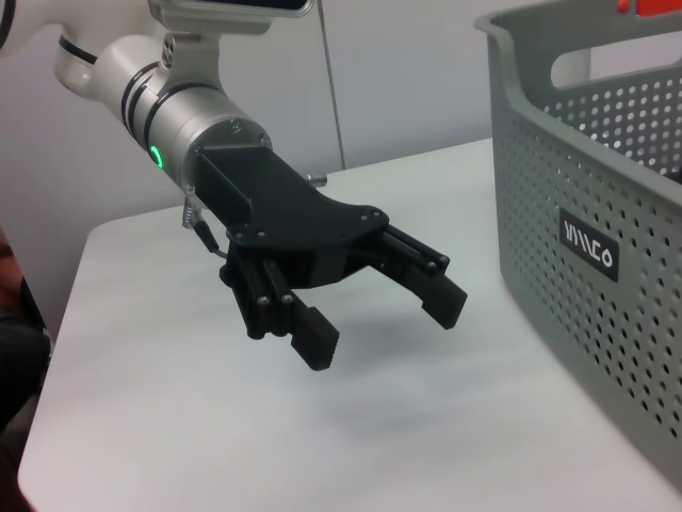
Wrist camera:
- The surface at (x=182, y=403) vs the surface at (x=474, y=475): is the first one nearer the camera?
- no
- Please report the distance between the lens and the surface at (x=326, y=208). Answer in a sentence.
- The distance from the camera to the surface at (x=326, y=208) is 319mm.
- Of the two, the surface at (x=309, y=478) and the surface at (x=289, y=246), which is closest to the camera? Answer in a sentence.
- Between the surface at (x=309, y=478) and the surface at (x=289, y=246), the one that comes first in depth is the surface at (x=289, y=246).
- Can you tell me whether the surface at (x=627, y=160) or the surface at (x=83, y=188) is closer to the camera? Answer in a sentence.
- Of the surface at (x=627, y=160) and the surface at (x=83, y=188), the camera is closer to the surface at (x=627, y=160).
